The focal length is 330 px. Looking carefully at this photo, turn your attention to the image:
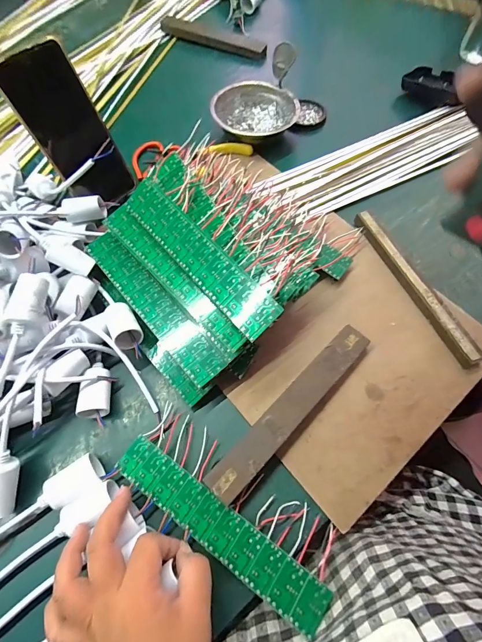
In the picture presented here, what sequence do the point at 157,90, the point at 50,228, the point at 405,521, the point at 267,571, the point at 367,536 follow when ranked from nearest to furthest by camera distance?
the point at 267,571, the point at 367,536, the point at 405,521, the point at 50,228, the point at 157,90

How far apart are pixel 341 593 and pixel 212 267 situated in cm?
28.6

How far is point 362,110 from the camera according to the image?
1027mm

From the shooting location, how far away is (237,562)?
0.264 metres

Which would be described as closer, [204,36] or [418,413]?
[418,413]

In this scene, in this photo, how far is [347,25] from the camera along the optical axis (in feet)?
2.798

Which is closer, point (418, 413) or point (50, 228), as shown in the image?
point (418, 413)

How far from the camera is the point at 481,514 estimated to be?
346 mm

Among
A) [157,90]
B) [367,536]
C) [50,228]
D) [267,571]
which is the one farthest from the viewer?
[157,90]

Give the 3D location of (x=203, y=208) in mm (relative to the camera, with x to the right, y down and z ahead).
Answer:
(-38, -114, 331)

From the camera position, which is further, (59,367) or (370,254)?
(370,254)

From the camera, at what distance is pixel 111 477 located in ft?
0.972

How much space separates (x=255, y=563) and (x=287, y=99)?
1.900ft

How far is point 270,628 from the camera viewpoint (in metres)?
0.261

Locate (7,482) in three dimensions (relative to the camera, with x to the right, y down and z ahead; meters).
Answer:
(-0.198, 0.137, 0.279)

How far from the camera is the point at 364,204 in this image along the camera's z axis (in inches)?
16.45

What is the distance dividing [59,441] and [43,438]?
1.9cm

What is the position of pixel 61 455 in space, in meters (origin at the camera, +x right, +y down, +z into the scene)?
(-0.171, 0.129, 0.314)

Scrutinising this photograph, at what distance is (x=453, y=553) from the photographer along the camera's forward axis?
0.893 feet

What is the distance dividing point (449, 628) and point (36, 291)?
0.366 meters

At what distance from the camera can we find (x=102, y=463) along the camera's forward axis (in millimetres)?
308

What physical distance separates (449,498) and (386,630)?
22.1cm

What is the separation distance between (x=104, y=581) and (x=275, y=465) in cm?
15.6
